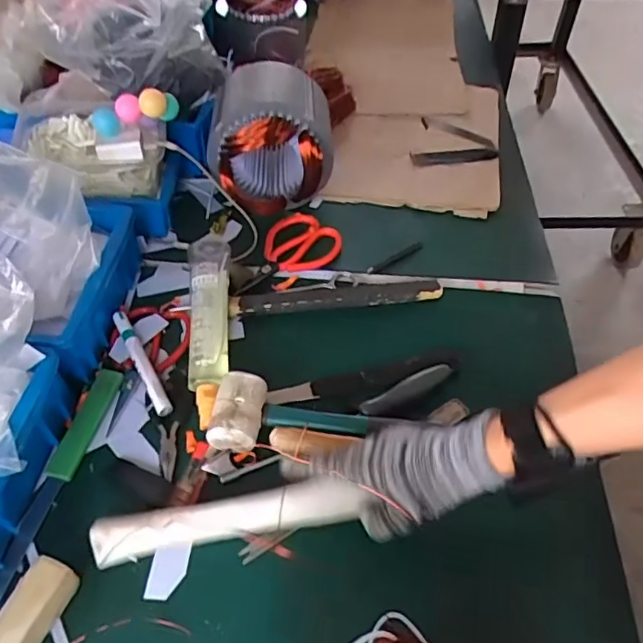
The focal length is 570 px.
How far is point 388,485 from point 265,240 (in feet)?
1.226

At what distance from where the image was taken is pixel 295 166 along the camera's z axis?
0.703 meters

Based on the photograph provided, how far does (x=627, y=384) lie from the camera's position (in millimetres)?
360

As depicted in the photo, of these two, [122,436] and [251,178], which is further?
[251,178]

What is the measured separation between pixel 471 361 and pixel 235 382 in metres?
0.247

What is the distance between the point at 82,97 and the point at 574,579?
0.738 m

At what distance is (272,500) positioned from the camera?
477mm

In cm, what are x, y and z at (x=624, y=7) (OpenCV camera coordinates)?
(112.4, -116.8, 212.4)

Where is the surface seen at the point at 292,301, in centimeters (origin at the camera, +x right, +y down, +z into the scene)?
(-3.3, -2.3, 65.6)

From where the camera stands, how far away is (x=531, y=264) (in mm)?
723

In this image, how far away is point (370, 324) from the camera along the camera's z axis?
0.653 metres

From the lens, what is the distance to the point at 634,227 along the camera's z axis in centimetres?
161.0

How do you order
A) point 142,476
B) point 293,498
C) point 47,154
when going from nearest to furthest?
point 293,498 < point 142,476 < point 47,154

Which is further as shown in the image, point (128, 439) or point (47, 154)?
point (47, 154)

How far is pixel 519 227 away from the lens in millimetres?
747

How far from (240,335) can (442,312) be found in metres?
0.232

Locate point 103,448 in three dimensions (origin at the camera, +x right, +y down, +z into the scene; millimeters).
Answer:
(-210, 123, 550)

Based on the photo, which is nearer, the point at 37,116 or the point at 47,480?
the point at 47,480

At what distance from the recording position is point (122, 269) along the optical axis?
651mm

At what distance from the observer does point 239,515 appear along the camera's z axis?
1.561ft

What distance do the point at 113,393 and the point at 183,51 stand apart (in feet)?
1.524

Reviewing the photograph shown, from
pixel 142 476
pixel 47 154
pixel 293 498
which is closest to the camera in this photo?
pixel 293 498

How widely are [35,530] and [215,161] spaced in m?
0.445
